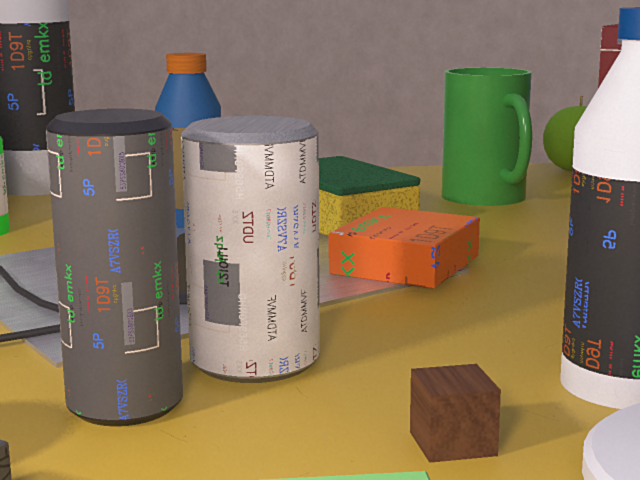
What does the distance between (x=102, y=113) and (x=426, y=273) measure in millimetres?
259

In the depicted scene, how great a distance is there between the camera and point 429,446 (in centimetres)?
42.1

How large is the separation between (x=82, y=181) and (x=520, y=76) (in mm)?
516

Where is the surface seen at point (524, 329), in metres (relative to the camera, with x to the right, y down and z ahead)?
(0.113, 0.050, 0.577)

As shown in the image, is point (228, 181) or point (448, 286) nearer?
point (228, 181)

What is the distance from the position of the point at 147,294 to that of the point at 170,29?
384.6 cm

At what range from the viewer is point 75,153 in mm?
425

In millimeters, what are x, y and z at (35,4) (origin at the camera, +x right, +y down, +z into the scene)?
(-243, -201, 888)

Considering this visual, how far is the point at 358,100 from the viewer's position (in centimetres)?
371.3

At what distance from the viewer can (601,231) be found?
0.460 m

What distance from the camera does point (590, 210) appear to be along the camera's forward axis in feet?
1.520

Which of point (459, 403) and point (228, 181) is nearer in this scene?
point (459, 403)

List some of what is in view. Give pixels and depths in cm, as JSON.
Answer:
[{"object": "can", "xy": [252, 246], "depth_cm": 48.3}]

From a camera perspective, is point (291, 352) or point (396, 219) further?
point (396, 219)

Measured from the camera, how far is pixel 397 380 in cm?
50.7

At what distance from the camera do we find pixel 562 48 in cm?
324.0

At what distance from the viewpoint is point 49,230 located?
0.801 metres

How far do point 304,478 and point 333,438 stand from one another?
0.199 meters
